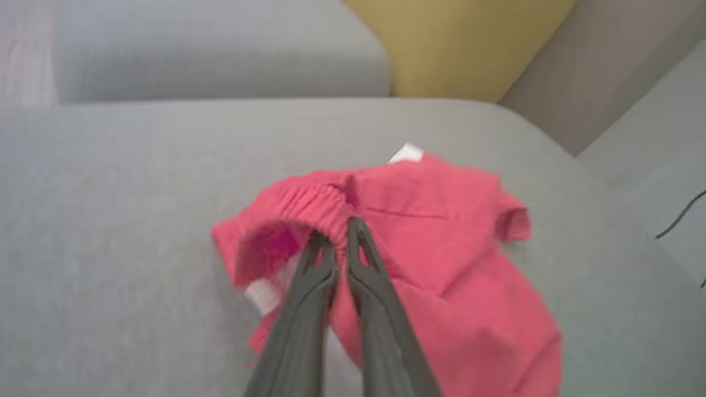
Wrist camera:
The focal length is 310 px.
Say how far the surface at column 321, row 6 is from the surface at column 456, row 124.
Approximately 41.2 centimetres
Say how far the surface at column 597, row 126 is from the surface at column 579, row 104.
Approximately 15.2 centimetres
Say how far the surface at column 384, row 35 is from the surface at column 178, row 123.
Approximately 59.0 centimetres
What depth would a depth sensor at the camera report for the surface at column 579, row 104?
Approximately 70.0 centimetres
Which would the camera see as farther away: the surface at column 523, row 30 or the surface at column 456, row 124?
The surface at column 523, row 30
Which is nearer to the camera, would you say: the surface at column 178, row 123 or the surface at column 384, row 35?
The surface at column 178, row 123
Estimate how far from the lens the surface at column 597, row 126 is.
Approximately 79.5 centimetres
